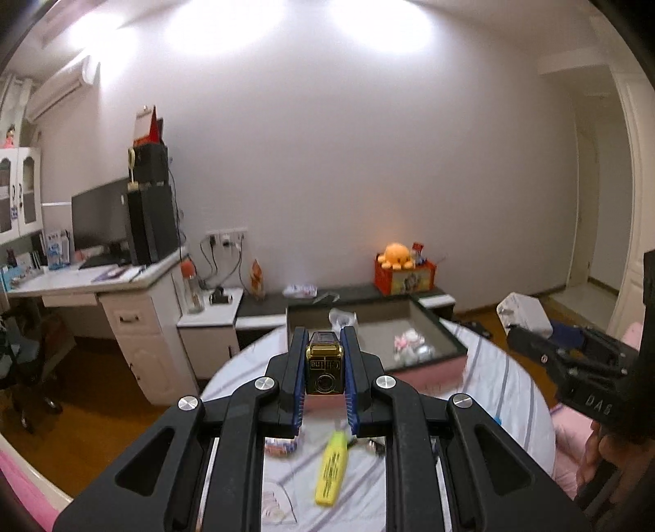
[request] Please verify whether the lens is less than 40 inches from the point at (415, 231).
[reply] nope
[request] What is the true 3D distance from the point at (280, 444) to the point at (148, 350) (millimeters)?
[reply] Straight line: 988 millimeters.
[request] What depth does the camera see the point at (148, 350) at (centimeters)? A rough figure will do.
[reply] I'd estimate 89 centimeters.
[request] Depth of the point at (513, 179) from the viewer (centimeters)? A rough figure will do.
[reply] 147 centimeters or so.
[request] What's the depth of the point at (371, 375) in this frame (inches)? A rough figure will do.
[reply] It's roughly 3 inches from the lens.
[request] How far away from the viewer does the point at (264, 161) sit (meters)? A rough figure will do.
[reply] About 1.23 meters from the camera.
